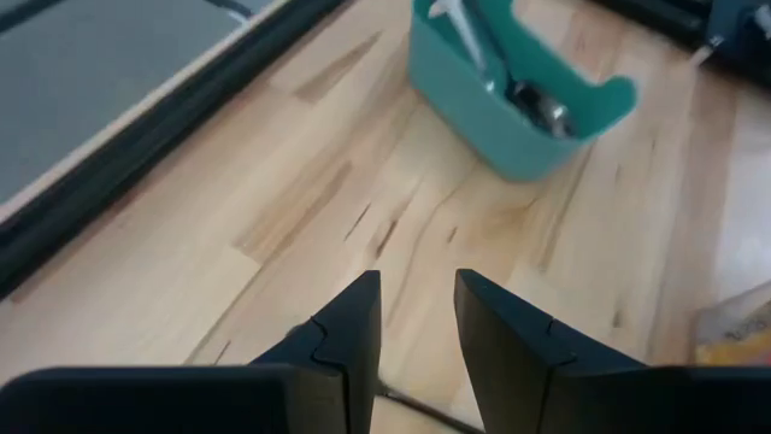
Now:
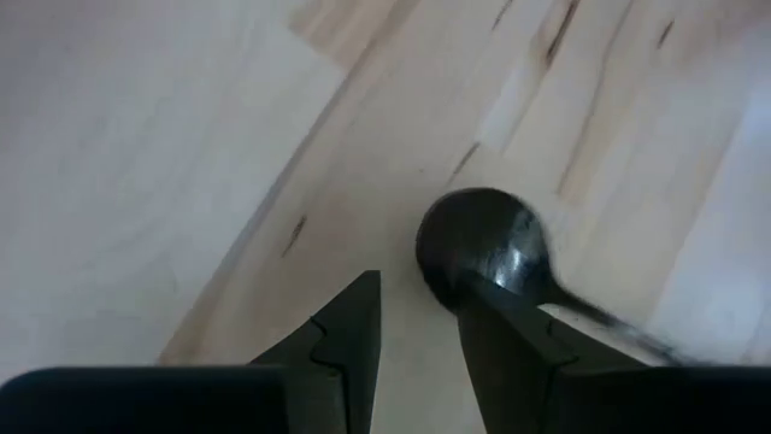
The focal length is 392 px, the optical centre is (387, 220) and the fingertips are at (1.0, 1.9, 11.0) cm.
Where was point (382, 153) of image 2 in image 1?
[275, 307]
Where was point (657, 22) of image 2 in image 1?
[446, 229]
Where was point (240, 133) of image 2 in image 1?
[198, 300]
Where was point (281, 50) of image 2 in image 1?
[227, 256]
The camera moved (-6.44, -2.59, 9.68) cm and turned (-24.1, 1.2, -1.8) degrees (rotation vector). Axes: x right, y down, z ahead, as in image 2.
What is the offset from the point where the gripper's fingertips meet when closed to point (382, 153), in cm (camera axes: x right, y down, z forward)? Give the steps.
In image 1: (275, 307)
Lens distortion: small
Without the rotation = (275, 307) rotated by (24.1, -1.2, 1.8) degrees = (266, 136)
Parallax in x = 266 - 382 = -116 px
Pixels from centre = 266 - 387 = -121 px
Depth = (focal length * move right - pixels from centre * move ahead) / parallax = (392 * (-6.44) - (-121) * 9.68) / (-116) = (-2524.48 - (-1171.28)) / (-116) = -1353.2 / (-116) = 11.7 cm
Right of the camera = (x - centre x) * depth / focal length = (382 - 387) * 11.7 / 392 = -0.1 cm
Down from the camera = (y - centre y) * depth / focal length = (153 - 220) * 11.7 / 392 = -2.0 cm
Offset = (right, down, depth) - fingertips = (-0.1, -2.0, 11.7) - (1.0, 1.9, 11.0) = (-1.1, -3.9, 0.7) cm
Between the fingers? no
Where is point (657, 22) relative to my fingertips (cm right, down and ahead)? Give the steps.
In image 1: (446, 229)
Lens distortion: small
Without the rotation = (446, 229) rotated by (24.1, -1.2, 1.8) degrees = (444, 58)
Parallax in x = 444 - 657 = -213 px
Pixels from centre = 444 - 387 = 57 px
Depth = (focal length * move right - pixels from centre * move ahead) / parallax = (392 * (-6.44) - 57 * 9.68) / (-213) = (-2524.48 - 551.76) / (-213) = -3076.24 / (-213) = 14.4 cm
Right of the camera: about 10.1 cm
Down from the camera: about -7.4 cm
Offset = (right, down, depth) - fingertips = (10.1, -7.4, 14.4) - (1.0, 1.9, 11.0) = (9.1, -9.3, 3.4) cm
Between the fingers? no
